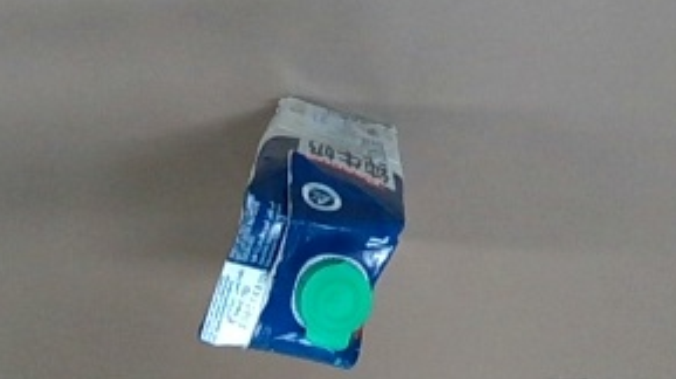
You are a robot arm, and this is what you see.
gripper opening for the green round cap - 31 mm.
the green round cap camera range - 369 mm.
